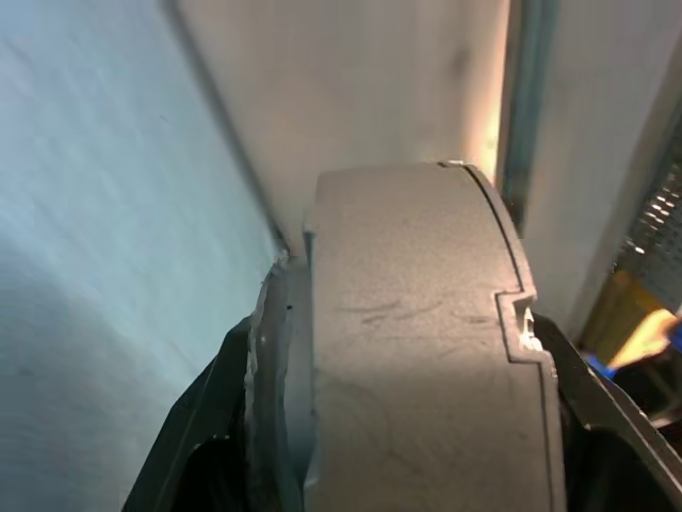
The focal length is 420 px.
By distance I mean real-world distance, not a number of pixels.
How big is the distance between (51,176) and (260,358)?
0.436 ft

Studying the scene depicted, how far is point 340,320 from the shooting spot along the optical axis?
0.203ft

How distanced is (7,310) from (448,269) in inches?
4.36

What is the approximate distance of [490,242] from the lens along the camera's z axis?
0.229ft

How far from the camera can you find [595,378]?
72mm

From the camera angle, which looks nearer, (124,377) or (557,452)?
(557,452)

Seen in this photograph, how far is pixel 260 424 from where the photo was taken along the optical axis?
66 millimetres

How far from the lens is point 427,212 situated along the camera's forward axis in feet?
0.239

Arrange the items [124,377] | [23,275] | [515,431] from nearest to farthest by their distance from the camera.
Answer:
[515,431], [23,275], [124,377]

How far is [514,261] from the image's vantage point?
0.225ft

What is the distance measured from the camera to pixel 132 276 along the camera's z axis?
0.627 feet

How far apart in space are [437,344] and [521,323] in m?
0.015

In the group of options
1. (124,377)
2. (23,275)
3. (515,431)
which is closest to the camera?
(515,431)

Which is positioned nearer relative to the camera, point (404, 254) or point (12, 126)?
point (404, 254)

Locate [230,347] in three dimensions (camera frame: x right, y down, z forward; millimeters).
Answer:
(-20, 16, 76)

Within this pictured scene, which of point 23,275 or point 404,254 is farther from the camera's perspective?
point 23,275

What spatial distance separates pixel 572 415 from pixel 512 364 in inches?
0.57

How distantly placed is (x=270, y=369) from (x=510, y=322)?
0.039 m

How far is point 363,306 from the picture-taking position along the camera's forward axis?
6.3cm

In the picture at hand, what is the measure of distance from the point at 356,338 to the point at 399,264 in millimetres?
14

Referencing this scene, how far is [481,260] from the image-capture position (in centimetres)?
6.8

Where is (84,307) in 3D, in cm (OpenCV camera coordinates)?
(-8.9, 1.6, 14.3)

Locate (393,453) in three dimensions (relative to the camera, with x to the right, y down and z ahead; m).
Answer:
(0.007, 0.026, 0.057)
